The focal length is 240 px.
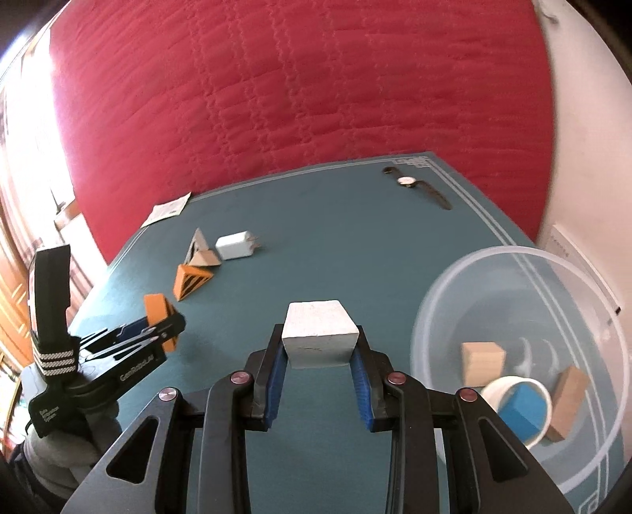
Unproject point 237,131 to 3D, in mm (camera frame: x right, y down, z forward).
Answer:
(-188, -323, 493)

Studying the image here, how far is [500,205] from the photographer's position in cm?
55.8

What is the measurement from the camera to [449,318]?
17.3 centimetres

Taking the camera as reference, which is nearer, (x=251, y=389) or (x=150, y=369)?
(x=251, y=389)

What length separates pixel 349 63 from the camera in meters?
0.386

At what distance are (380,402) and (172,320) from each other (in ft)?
0.644

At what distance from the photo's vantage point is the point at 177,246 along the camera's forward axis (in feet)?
1.272

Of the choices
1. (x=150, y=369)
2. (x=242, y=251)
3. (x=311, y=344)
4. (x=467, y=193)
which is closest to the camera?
(x=311, y=344)

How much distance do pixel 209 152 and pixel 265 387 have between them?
2.001ft

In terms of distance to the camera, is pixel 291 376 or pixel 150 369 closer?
pixel 150 369

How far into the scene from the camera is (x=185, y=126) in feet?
1.549

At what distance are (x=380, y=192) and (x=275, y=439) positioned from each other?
14.47 inches

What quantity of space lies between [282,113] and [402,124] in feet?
0.912

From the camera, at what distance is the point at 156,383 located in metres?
0.187

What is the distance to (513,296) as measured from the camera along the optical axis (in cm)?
18.0

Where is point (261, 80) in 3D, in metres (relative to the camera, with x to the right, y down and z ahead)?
(-0.123, -0.417, 0.415)

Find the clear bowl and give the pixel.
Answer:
(466, 276)

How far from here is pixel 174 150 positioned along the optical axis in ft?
1.665
